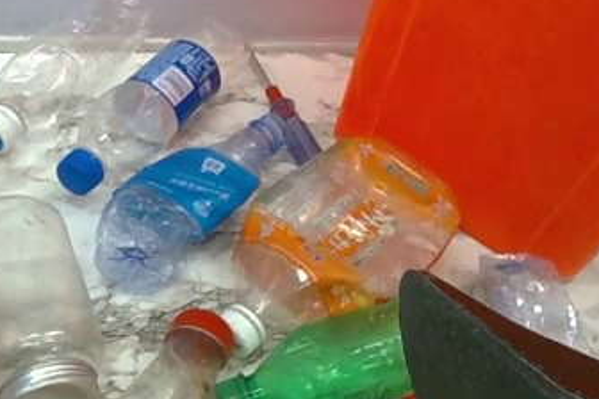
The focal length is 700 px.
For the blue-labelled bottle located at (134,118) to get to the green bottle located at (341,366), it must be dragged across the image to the right.
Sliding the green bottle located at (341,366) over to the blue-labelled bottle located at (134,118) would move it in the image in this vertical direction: up.
